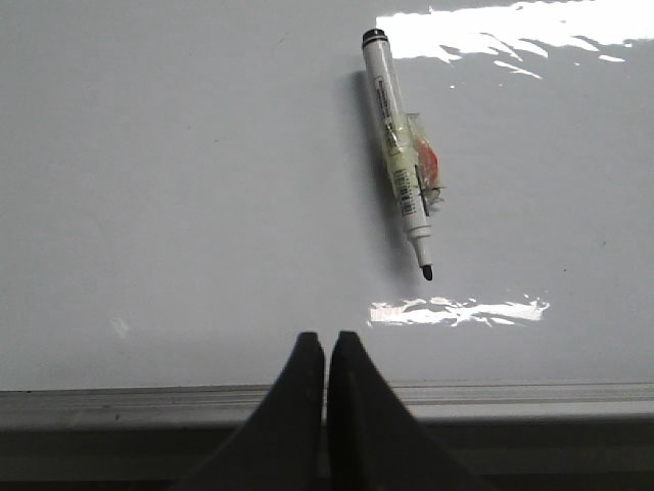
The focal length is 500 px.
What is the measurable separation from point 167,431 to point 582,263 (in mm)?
233

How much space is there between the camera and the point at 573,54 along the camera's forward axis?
30.4cm

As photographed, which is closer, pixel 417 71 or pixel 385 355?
pixel 385 355

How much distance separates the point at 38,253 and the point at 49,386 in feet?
0.233

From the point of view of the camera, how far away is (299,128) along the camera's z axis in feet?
0.975

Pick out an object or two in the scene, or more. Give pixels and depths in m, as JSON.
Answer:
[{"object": "whiteboard", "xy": [185, 184], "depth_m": 0.288}, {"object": "marker", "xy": [399, 153], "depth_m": 0.268}]

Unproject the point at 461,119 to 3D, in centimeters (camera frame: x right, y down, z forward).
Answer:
(7.9, -6.2, 29.7)

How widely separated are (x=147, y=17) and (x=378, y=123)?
159 millimetres

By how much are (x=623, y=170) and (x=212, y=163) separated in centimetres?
23.4

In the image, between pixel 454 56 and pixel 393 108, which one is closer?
pixel 393 108

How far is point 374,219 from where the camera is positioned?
0.284m

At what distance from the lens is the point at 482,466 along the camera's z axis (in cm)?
26.5

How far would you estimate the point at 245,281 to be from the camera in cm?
27.5

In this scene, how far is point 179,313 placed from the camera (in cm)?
27.0

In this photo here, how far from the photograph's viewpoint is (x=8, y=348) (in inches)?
10.44

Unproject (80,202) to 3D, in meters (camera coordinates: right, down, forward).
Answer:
(-0.139, -0.013, 0.285)

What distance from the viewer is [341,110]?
300 mm

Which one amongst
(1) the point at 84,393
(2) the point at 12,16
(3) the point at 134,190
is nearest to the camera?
(1) the point at 84,393
